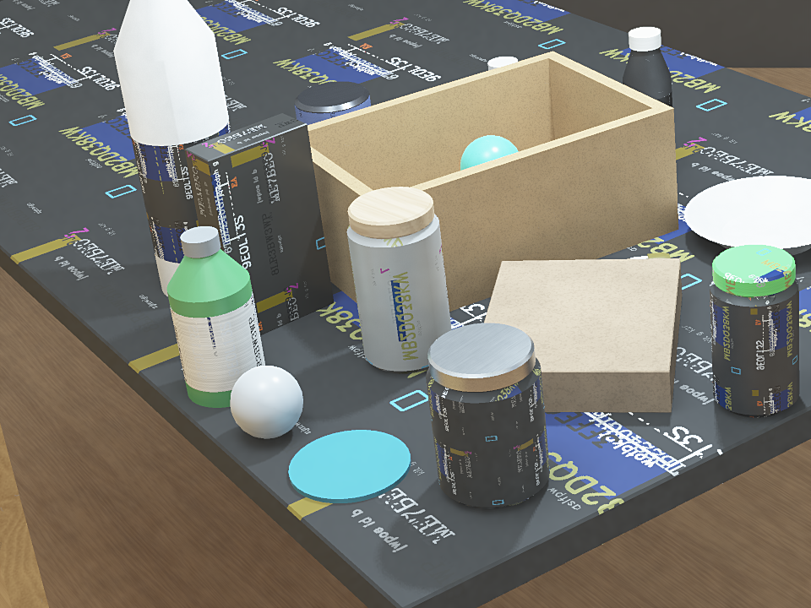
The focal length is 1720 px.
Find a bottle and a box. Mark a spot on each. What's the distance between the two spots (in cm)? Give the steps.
Bottle: pixel (213, 318), depth ≈ 135.6 cm
Box: pixel (266, 214), depth ≈ 145.6 cm
Gap across the image ≈ 9.3 cm
Depth gap = 145.6 − 135.6 = 10.0 cm
Total distance = √(gap across the image² + depth gap²) = √(9.3² + 10.0²) = 13.7 cm
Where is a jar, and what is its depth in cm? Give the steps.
Location: (398, 277)
Opposite edges: (387, 187), (413, 371)
Size in pixels = √((413 − 387)² + (371 − 187)²) = 186 px
Physical size ≈ 15.1 cm
Depth = focal length × physical size ÷ size in pixels = 1720 × 15.1 ÷ 186 = 139.6 cm
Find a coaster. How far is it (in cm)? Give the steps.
Location: (350, 466)
Opposite edges: (289, 466), (410, 466)
Size in pixels = 410 − 289 = 121 px
Physical size ≈ 9.3 cm
Depth = focal length × physical size ÷ size in pixels = 1720 × 9.3 ÷ 121 = 132.2 cm
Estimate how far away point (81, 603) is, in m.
2.334
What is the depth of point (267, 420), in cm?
131.4
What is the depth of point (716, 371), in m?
1.293
